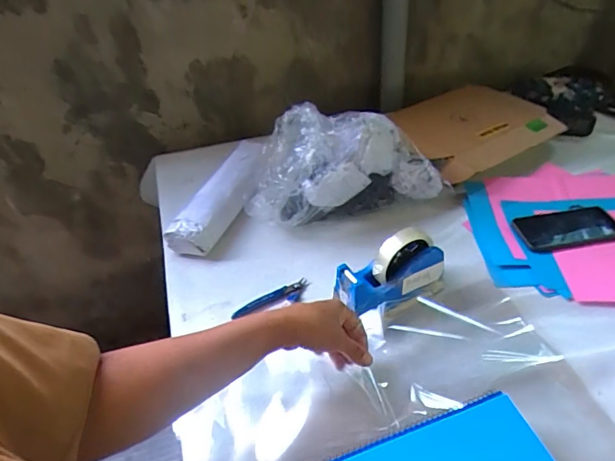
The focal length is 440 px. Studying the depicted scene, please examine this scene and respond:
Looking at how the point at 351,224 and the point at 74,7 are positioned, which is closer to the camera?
the point at 351,224

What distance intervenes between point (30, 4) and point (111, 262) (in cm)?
62.4

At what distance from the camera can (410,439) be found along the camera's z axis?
425mm

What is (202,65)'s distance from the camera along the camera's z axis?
38.84 inches

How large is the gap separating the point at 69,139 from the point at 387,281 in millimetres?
797

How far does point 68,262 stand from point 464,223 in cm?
99.1

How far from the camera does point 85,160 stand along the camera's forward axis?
1052mm

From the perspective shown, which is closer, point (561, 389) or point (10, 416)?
point (10, 416)

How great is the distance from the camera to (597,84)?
1.067 m

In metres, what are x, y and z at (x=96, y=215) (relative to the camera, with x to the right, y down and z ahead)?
(-0.525, -0.037, 1.163)

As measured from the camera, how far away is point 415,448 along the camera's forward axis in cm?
41.7

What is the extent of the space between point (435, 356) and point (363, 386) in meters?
0.107

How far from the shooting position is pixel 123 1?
0.883m

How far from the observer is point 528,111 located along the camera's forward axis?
0.896 metres

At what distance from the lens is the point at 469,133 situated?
0.867 metres

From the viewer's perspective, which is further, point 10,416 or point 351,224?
point 351,224

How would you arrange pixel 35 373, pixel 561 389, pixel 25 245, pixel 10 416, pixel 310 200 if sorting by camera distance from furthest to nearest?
1. pixel 25 245
2. pixel 310 200
3. pixel 561 389
4. pixel 35 373
5. pixel 10 416

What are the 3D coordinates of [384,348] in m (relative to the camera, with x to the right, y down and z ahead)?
(0.097, 0.149, 0.556)

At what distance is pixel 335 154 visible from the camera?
2.334ft

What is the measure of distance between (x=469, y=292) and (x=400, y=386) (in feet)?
0.690

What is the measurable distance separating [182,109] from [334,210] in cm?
50.8

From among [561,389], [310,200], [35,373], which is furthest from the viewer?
[310,200]

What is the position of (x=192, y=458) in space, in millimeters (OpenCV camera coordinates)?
(-134, 269, 538)
